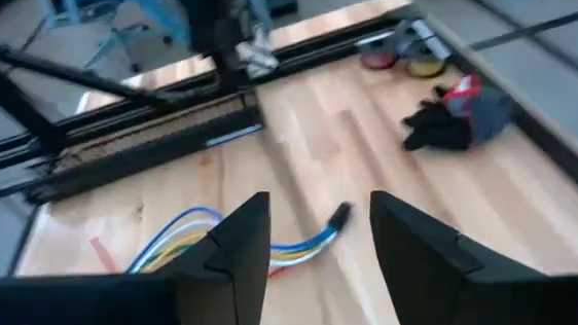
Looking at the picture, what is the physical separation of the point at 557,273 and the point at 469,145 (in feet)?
0.540

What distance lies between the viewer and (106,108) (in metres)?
0.662

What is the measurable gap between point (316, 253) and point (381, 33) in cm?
48.0

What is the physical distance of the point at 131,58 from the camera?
272.0 centimetres

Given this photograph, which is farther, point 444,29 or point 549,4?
point 549,4

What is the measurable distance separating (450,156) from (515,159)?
76 millimetres

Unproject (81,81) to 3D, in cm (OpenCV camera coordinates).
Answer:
(-35.3, -13.8, 55.9)

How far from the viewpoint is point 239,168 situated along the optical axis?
0.519 metres

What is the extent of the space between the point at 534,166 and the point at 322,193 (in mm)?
266

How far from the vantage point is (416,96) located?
0.531 metres

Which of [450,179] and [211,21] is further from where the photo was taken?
[211,21]

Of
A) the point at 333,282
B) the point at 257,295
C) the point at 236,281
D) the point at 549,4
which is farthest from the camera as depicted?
the point at 549,4

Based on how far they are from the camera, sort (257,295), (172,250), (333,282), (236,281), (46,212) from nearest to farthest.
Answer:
(236,281), (257,295), (333,282), (172,250), (46,212)

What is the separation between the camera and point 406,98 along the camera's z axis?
53.2 centimetres

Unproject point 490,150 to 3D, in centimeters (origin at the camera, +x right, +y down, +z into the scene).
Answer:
(26.7, -1.6, 43.1)

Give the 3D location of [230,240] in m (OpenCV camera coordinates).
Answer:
(-0.012, 0.017, 0.071)

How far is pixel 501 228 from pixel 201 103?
0.520 meters

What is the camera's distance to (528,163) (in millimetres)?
406

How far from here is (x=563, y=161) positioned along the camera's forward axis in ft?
1.291

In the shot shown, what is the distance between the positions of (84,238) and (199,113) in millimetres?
265

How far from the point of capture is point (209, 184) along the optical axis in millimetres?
511

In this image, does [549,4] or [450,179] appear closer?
[450,179]

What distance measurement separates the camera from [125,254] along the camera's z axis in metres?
0.461
